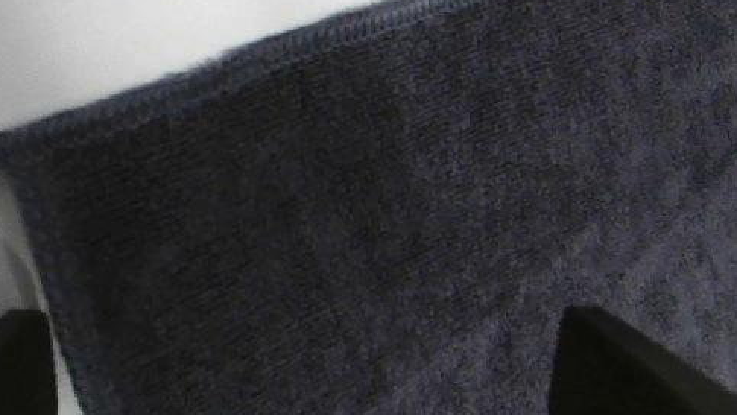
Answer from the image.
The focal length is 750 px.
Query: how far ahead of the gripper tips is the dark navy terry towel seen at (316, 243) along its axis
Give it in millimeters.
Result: 37mm
